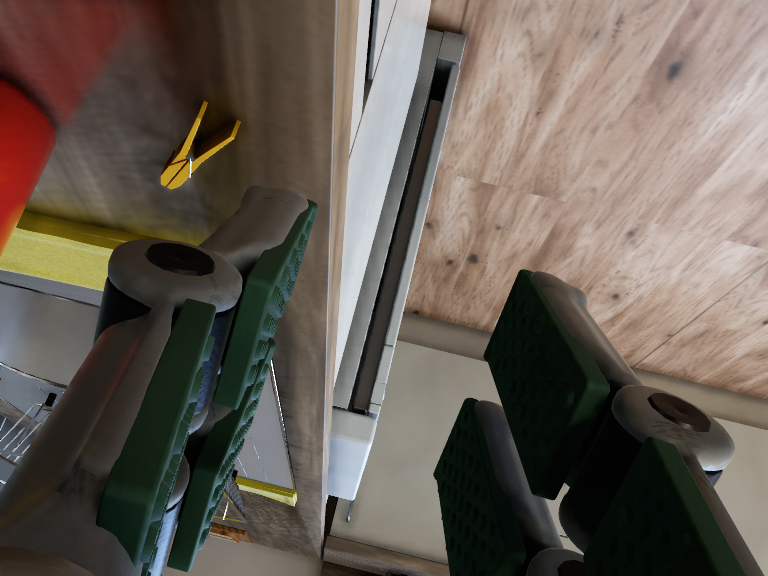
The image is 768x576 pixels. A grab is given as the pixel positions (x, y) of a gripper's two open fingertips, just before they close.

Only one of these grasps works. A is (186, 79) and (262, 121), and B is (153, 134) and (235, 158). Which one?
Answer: B

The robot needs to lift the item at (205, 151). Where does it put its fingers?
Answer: [[160, 129], [229, 164]]

